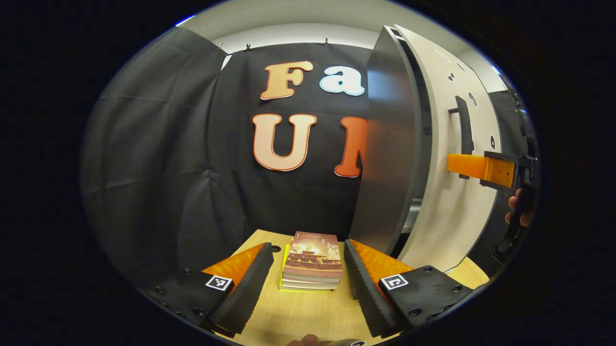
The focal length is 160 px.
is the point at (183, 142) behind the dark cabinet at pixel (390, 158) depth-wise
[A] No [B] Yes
[B] Yes
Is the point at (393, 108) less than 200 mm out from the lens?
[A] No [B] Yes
[A] No
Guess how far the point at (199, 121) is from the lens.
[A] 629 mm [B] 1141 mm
[A] 629 mm
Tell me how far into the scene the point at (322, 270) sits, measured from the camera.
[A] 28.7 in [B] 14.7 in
[B] 14.7 in
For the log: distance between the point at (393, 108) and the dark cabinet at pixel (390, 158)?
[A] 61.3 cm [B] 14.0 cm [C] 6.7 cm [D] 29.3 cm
[B] 14.0 cm
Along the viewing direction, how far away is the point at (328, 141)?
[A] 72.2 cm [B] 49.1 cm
[A] 72.2 cm
